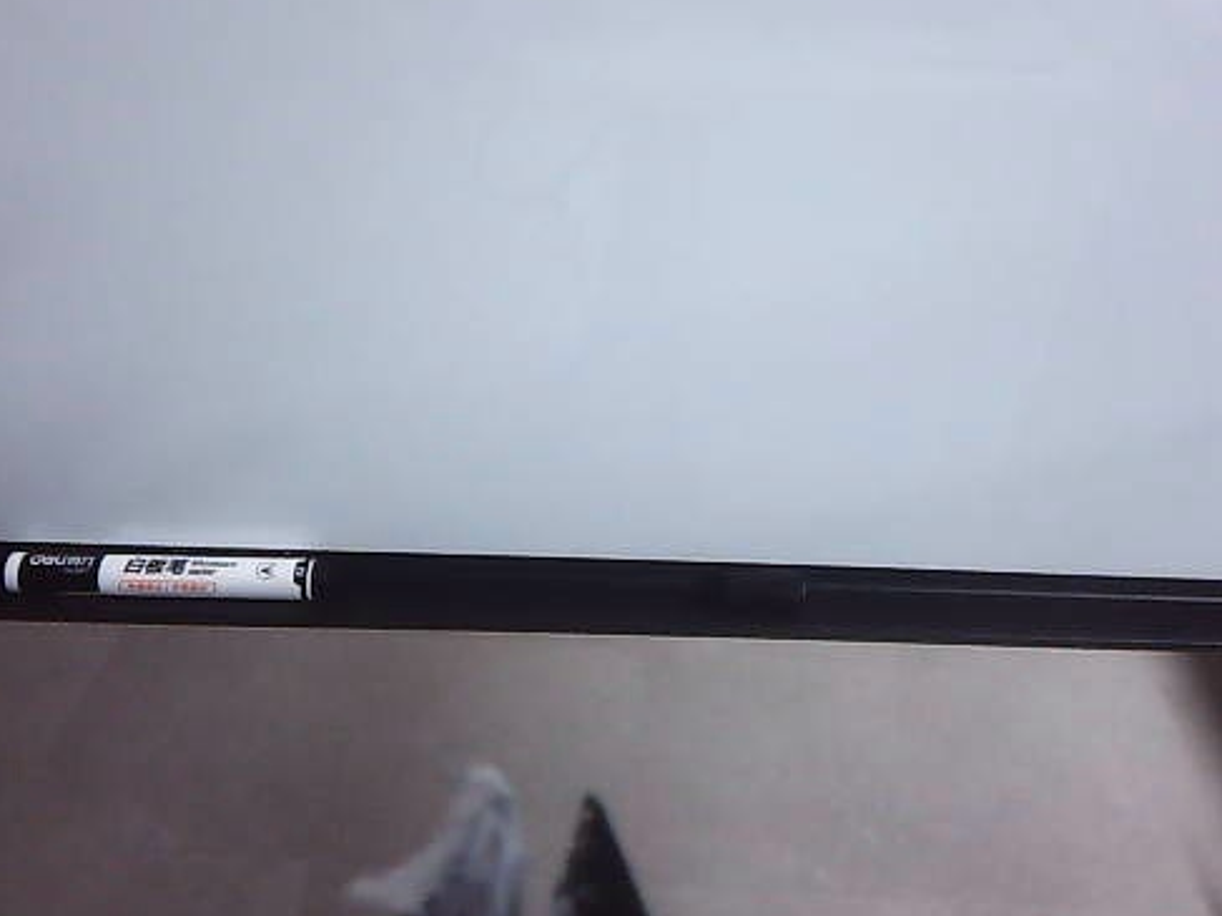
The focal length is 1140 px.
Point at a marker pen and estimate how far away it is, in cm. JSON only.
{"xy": [154, 575], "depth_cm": 42.9}
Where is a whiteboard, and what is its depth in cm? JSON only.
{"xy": [771, 169], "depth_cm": 37.0}
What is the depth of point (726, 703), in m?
1.32
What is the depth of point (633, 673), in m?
1.16
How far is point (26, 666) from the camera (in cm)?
110.6
